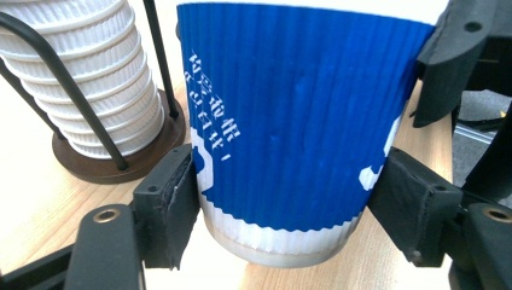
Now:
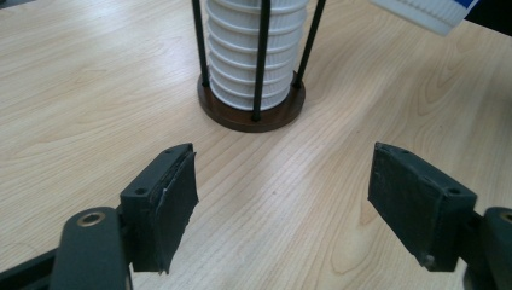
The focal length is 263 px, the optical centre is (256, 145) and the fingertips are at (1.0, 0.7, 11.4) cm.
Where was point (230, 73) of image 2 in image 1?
[79, 127]
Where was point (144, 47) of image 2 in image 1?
out of view
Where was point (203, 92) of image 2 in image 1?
[63, 149]
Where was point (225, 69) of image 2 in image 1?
[72, 125]
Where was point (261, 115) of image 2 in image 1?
[128, 161]
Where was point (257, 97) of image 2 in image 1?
[114, 144]
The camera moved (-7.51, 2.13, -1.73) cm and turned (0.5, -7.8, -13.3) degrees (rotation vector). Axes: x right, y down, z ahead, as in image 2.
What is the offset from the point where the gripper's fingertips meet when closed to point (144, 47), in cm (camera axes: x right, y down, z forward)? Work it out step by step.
In image 1: out of view, so can't triangulate
Depth by eye ≈ 30.0 cm
Right of the camera = (x − centre x) × depth ÷ focal length = (144 − 256) × 30.0 ÷ 263 = -12.8 cm
Down from the camera = (y − centre y) × depth ÷ focal length = (47 − 145) × 30.0 ÷ 263 = -11.2 cm
Offset = (right, down, depth) − fingertips = (-12.8, -11.2, 30.0) − (1.0, 0.7, 11.4) = (-13.8, -11.9, 18.6) cm
Would the fingertips close on that exact spot? no
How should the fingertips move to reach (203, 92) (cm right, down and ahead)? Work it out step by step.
In image 1: (63, 149)
Lens distortion: small
With the camera's turn undone = (63, 149) rotated by (-0.5, 7.8, 13.3) degrees = (117, 114)
Parallax in x = 117 − 203 = -86 px
Pixels from centre = 117 − 256 = -139 px
Depth = (focal length × move right − pixels from centre × move ahead) ÷ parallax = (263 × (-7.51) − (-139) × (-1.73)) ÷ (-86) = (-1975.13 − 240.47) ÷ (-86) = -2215.6 ÷ (-86) = 25.8 cm
Right of the camera = (x − centre x) × depth ÷ focal length = (203 − 256) × 25.8 ÷ 263 = -5.2 cm
Down from the camera = (y − centre y) × depth ÷ focal length = (92 − 145) × 25.8 ÷ 263 = -5.2 cm
Offset = (right, down, depth) − fingertips = (-5.2, -5.2, 25.8) − (1.0, 0.7, 11.4) = (-6.2, -5.9, 14.4) cm
Would the fingertips close on that exact spot? no
